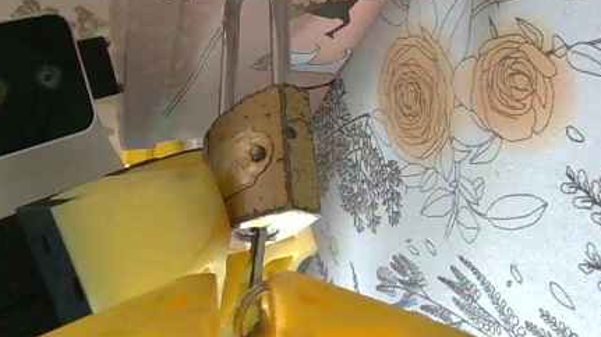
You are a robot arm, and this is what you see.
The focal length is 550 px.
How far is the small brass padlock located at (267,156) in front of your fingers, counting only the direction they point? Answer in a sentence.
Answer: Only counting the approach direction, the small brass padlock located at (267,156) is forward of the fingertip plane by 1.8 cm.
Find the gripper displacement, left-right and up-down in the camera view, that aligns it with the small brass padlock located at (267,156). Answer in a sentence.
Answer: Lining the jaws up with the small brass padlock located at (267,156) requires a translation of 0.5 cm to the right and 1.8 cm up.
